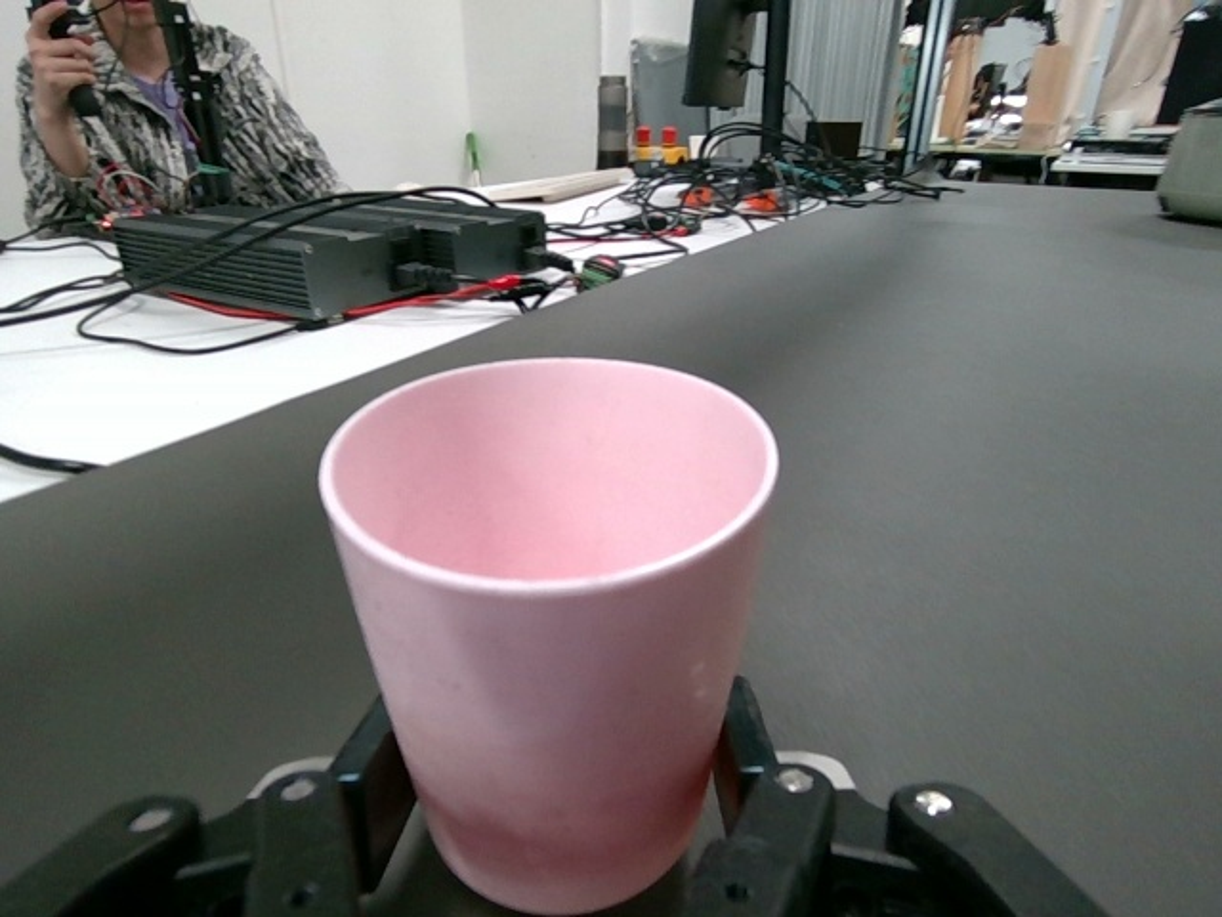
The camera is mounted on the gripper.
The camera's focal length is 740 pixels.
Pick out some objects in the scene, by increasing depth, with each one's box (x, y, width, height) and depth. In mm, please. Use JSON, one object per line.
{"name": "black monitor", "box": [682, 0, 110, 155], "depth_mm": 1175}
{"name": "white keyboard", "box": [477, 168, 157, 35], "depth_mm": 1262}
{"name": "dark metal bottle", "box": [596, 76, 32, 94], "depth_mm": 1659}

